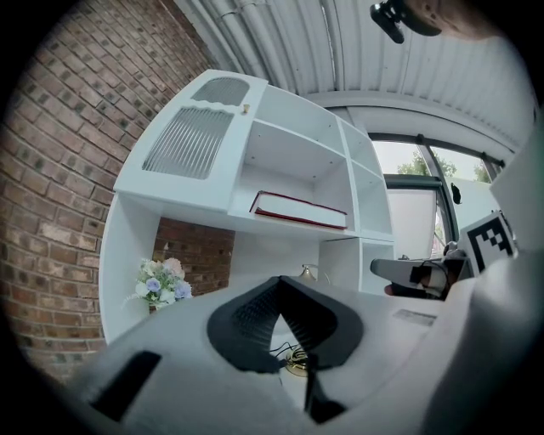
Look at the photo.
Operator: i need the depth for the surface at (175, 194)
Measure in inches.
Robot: 8.8 in from the camera.
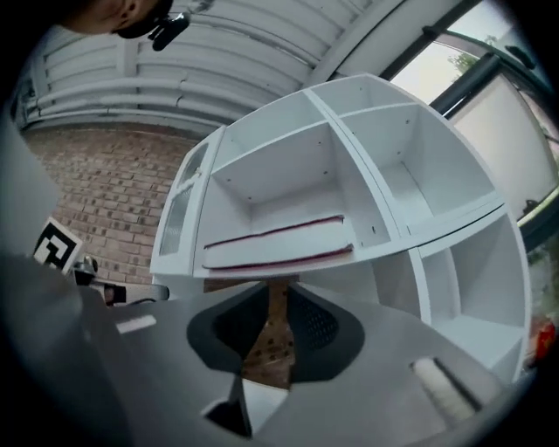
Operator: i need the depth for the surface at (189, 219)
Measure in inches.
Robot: 12.7 in from the camera.
